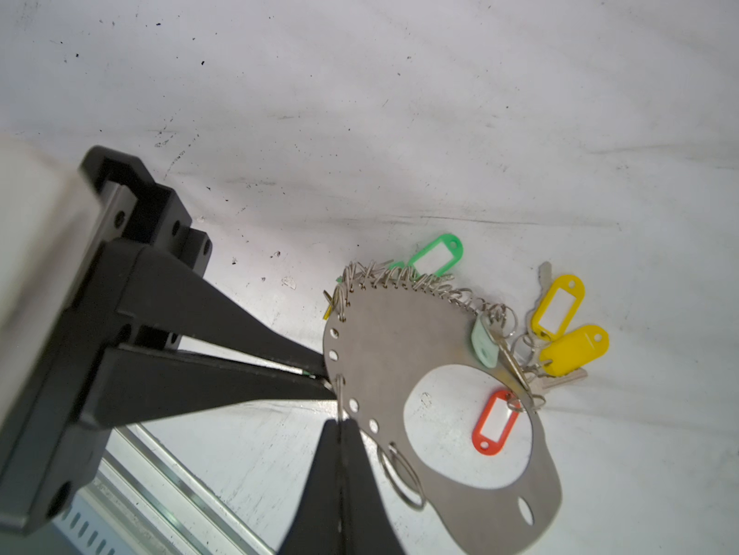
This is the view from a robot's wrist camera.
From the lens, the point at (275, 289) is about 25cm away.
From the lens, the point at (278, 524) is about 26cm away.
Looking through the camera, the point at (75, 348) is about 8cm away.
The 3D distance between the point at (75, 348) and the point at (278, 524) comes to 25cm.
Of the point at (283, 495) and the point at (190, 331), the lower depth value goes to the point at (190, 331).
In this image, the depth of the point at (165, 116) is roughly 25cm.
